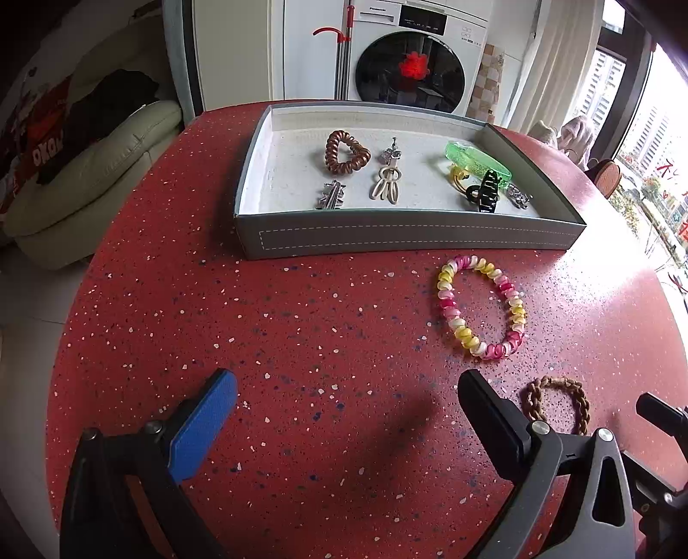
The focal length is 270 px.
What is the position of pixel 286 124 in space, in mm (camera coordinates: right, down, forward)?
(-72, -199, 261)

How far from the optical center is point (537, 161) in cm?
31.9

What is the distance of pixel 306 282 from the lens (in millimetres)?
153

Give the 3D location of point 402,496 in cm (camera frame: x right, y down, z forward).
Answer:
(2.5, 9.2, 9.3)

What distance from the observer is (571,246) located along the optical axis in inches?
7.46

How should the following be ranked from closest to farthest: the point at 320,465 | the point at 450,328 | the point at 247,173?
the point at 320,465
the point at 450,328
the point at 247,173

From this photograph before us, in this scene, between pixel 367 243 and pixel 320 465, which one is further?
pixel 367 243

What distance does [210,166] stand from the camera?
227 millimetres

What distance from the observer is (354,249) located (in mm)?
163

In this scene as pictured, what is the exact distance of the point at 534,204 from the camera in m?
0.224

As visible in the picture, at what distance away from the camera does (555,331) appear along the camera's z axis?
145 millimetres

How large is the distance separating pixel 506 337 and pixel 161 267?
0.234 m

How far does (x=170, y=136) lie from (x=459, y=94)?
1.238 m

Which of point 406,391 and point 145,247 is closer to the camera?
point 406,391

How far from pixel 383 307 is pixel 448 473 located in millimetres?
96

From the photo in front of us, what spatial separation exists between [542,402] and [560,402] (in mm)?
26

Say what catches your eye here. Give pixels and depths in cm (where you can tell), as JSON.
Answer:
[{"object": "copper spiral hair tie", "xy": [346, 152]}, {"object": "red speckled counter", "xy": [301, 327], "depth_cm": 13.8}, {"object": "silver clip", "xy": [330, 196], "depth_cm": 18.2}, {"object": "cream looped ornament", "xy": [386, 184], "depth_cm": 20.2}, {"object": "translucent green bangle", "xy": [477, 159]}]

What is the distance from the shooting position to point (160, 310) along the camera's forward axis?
13.7 cm
